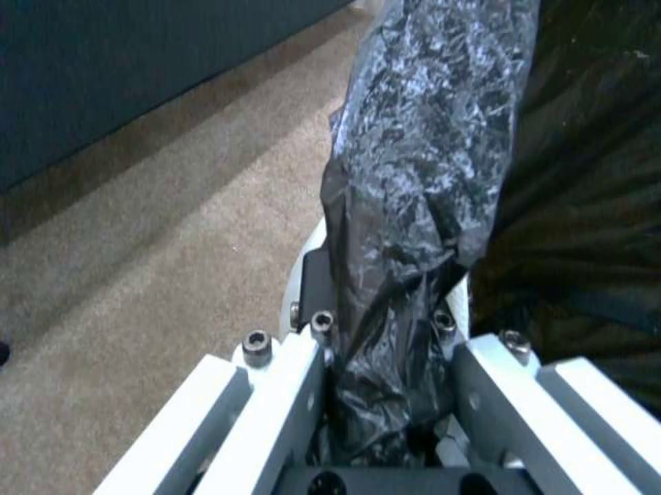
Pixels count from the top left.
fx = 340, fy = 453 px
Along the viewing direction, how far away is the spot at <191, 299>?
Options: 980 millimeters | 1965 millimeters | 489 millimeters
489 millimeters
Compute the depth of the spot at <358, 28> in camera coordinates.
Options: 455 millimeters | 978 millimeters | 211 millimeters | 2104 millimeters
978 millimeters
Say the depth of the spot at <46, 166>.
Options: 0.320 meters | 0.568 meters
0.320 meters
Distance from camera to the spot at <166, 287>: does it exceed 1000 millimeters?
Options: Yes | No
No
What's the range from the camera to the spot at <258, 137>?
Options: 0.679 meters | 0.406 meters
0.679 meters
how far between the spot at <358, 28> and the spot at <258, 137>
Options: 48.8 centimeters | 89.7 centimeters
48.8 centimeters
